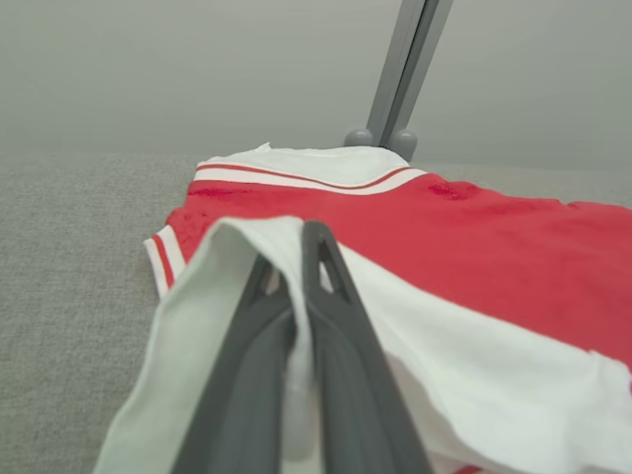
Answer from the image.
- dist the grey metal post near column 420, row 26 to the surface at column 466, row 102, in m? Roughly is fine. Number only.
= 0.14
- Please determine how far apart the red cloth shirt near column 594, row 281 and the surface at column 6, row 418 are. In m, please. Roughly is fine. Number only.
= 0.28
- I need to know: is the red cloth shirt near column 594, row 281 over 0.59 m from the camera? (yes/no)
= no
- Distance of the surface at column 612, row 194 from the lens, in m? Roughly is fine. Number only.
= 0.36
- Is the grey metal post near column 420, row 26 less than 0.2 m away from where the picture was taken? (yes/no)
= no
- How far does the surface at column 612, row 194 sit from the surface at column 190, row 152, in m? Roughly is fine. Number only.
= 0.47
- Estimate how far from the lens the surface at column 6, row 418 is. In m, please. Roughly is fine. Number only.
= 0.15
